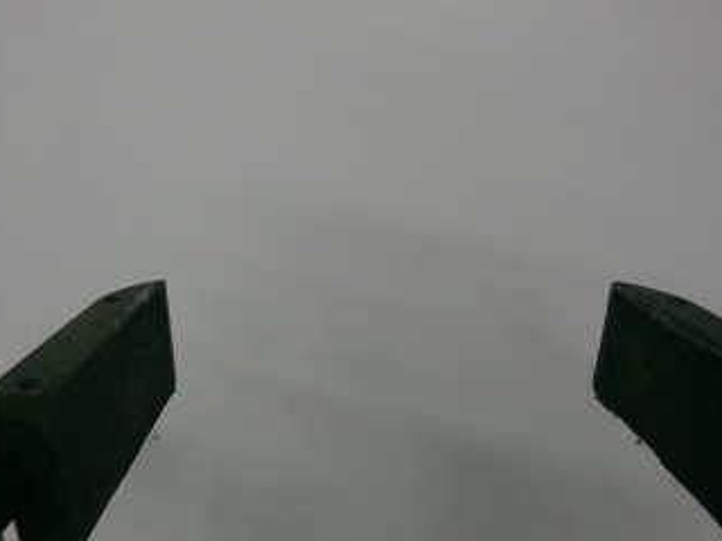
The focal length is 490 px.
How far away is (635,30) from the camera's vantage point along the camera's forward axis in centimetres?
27.3

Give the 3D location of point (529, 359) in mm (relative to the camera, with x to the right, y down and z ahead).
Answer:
(48, 25, 141)

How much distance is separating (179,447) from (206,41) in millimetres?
200

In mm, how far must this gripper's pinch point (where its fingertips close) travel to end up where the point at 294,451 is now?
44

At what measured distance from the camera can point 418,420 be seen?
0.128 m

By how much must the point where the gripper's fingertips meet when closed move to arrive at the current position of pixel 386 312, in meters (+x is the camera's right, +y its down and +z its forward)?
(0.004, 0.006, 0.035)

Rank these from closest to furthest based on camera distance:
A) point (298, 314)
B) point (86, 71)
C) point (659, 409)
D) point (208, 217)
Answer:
point (659, 409) < point (298, 314) < point (208, 217) < point (86, 71)

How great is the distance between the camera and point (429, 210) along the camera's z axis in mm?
176

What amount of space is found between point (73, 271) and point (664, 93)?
0.261 m

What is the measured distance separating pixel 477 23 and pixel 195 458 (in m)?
0.256

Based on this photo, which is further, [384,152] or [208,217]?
[384,152]

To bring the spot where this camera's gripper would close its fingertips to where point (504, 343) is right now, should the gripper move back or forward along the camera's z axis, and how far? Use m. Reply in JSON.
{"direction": "forward", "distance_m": 0.031}

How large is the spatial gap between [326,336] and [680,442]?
87mm

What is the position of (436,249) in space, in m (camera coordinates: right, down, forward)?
(0.025, -0.007, 0.165)

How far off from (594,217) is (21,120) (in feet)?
0.741

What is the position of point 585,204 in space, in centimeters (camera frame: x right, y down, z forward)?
(8.2, -2.4, 18.3)

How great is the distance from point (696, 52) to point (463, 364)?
23.5 centimetres

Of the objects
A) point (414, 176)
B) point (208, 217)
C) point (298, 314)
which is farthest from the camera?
point (414, 176)

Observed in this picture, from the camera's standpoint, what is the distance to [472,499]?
11.7 centimetres

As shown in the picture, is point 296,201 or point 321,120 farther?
point 321,120

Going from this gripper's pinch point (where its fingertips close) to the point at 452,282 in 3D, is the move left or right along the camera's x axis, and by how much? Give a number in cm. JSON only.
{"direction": "right", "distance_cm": 2.5}

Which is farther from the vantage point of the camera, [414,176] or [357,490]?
[414,176]

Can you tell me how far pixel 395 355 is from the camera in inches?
5.47

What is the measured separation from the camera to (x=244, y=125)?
0.199 meters

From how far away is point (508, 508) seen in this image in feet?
0.381

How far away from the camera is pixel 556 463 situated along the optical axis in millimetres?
124

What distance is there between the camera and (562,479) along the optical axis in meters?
0.121
